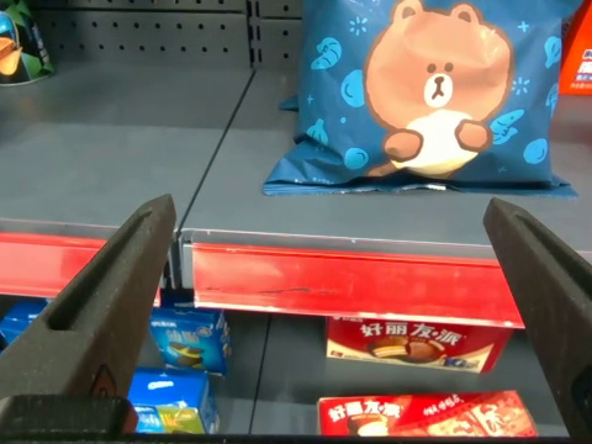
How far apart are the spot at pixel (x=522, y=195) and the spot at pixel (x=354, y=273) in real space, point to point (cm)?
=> 13.9 cm
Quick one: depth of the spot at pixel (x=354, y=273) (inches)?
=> 9.6 in
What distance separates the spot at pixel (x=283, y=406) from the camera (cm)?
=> 60.2 cm
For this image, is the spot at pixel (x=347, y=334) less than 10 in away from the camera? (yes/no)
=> no
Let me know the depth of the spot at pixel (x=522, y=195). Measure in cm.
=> 28.1 cm
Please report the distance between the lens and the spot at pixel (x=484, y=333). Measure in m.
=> 0.584 m
